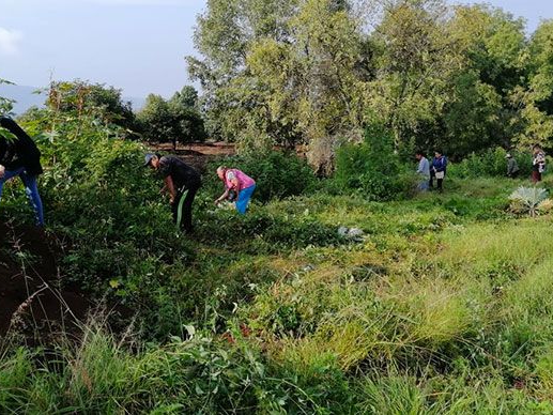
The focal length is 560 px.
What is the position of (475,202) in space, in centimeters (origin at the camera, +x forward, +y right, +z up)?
(1220, 436, 11)

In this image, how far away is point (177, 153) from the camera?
88.5 ft

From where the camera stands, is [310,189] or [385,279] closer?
[385,279]

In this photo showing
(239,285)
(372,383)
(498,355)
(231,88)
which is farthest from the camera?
(231,88)

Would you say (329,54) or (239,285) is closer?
(239,285)

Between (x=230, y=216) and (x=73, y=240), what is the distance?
120 inches

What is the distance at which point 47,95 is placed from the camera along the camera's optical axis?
24.5 feet

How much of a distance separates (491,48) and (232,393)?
2952 centimetres

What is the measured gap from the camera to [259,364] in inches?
134

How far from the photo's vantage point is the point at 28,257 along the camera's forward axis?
5.04 meters

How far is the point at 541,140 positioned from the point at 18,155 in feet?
83.0

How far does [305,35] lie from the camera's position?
61.8ft

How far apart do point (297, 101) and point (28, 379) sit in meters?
17.6

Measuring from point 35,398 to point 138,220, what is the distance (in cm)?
353

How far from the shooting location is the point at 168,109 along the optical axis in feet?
91.7

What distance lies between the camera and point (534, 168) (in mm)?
16506

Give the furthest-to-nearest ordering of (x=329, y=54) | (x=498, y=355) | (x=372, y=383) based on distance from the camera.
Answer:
(x=329, y=54) → (x=498, y=355) → (x=372, y=383)

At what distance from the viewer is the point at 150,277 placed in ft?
17.5

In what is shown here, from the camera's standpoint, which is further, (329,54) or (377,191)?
(329,54)

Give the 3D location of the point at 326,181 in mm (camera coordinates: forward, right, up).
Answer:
(15043, 1359, 709)

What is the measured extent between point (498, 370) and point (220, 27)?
81.2 ft

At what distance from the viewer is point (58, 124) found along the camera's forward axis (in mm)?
7148

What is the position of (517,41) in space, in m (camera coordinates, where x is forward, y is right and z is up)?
(28.68, 12.39, 8.56)
